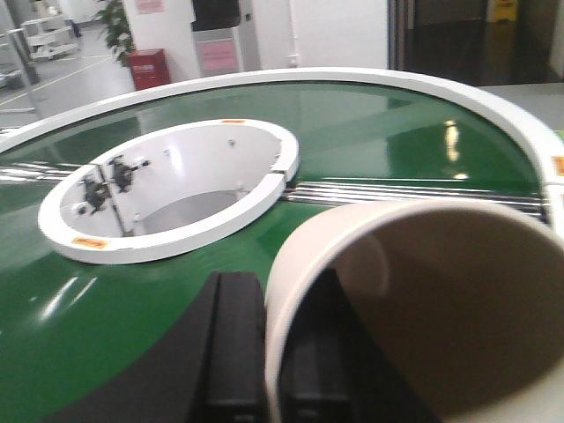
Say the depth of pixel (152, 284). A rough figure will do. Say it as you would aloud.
seventy-four centimetres
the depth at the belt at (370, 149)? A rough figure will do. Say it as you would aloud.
one hundred six centimetres
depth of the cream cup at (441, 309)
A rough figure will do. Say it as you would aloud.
seventeen centimetres
